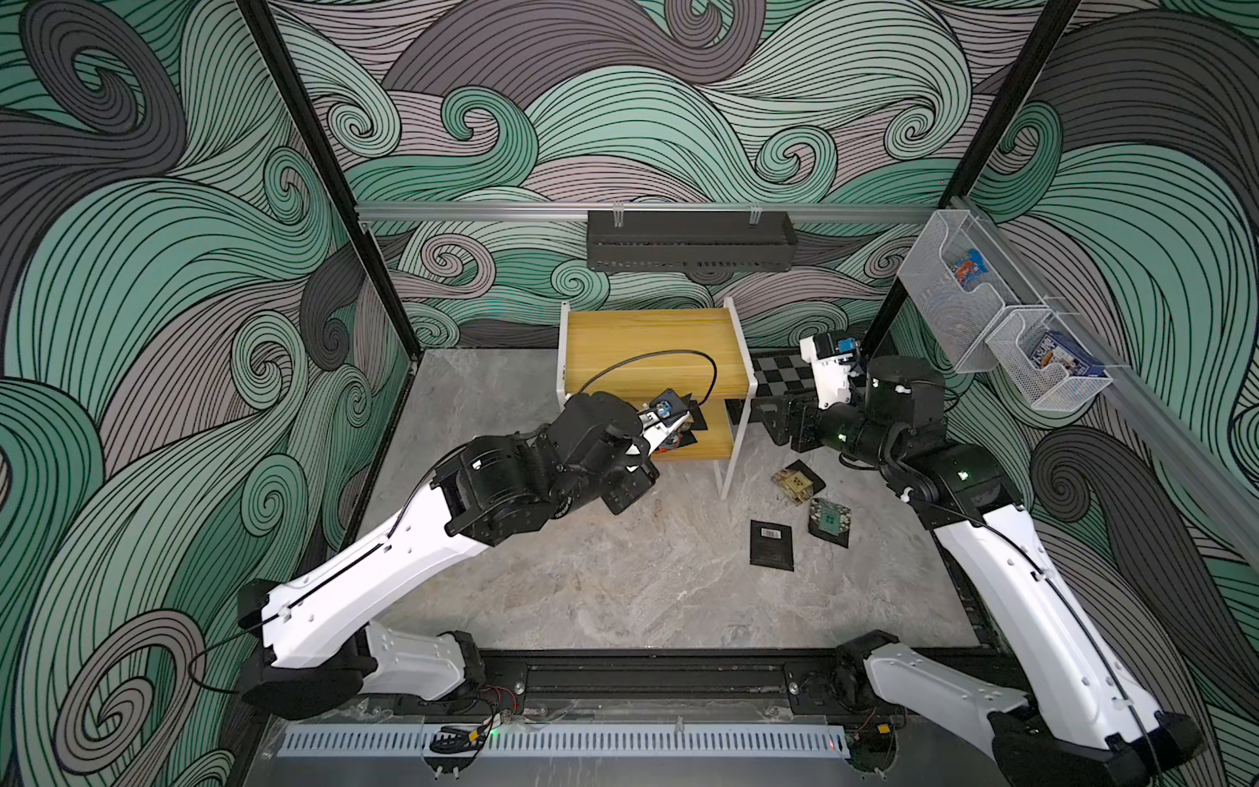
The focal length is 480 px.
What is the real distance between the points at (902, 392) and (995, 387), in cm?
56.1
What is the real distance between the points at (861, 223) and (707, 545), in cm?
74.6
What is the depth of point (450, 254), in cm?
107.9
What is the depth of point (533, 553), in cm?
90.0
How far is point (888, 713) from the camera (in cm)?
72.3
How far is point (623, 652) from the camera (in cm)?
79.4
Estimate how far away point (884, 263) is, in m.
1.093
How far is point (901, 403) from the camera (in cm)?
47.5
